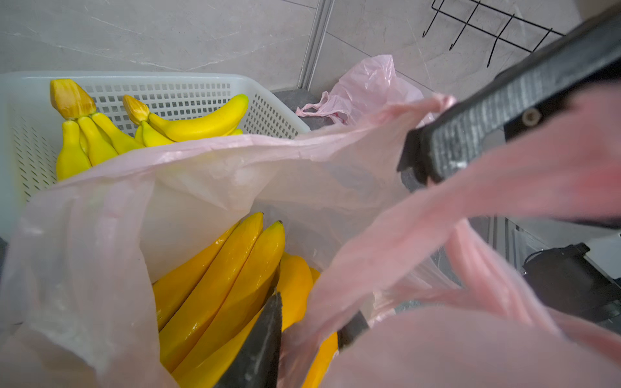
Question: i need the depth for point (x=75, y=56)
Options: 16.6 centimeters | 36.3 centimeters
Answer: 36.3 centimeters

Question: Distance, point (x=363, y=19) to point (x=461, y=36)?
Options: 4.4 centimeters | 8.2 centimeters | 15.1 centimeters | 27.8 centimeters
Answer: 27.8 centimeters

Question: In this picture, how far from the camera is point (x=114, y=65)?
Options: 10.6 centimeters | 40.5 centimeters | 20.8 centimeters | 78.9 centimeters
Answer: 40.5 centimeters

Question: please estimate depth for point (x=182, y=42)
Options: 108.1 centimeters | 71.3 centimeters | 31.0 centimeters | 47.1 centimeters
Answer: 47.1 centimeters

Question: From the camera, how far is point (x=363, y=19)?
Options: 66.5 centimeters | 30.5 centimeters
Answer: 66.5 centimeters

